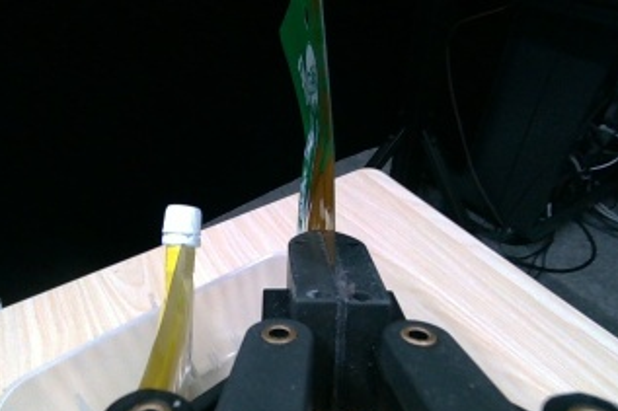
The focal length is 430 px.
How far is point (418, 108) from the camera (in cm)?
132.2
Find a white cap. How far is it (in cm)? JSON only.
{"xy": [182, 219], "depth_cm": 22.3}
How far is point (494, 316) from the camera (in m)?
0.406
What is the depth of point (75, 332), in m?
0.410
